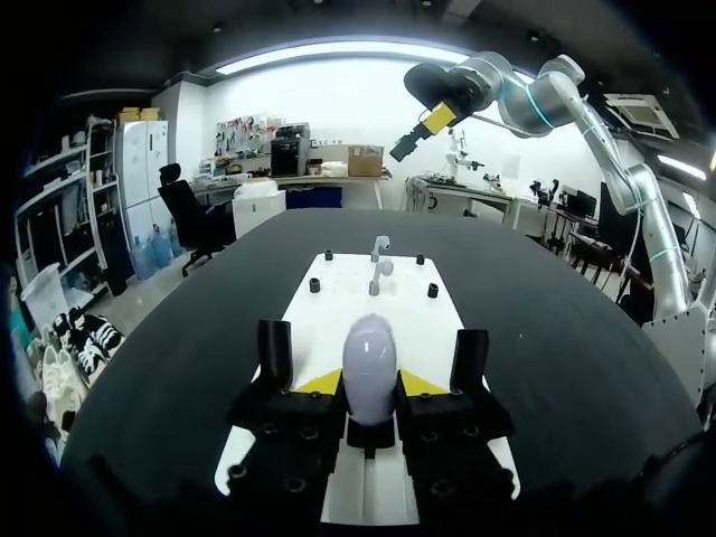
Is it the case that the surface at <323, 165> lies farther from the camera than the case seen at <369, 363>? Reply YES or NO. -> YES
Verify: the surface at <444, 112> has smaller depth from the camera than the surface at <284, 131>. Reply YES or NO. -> YES
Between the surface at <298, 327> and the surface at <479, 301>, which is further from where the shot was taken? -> the surface at <479, 301>
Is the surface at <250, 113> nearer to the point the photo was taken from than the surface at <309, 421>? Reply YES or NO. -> NO
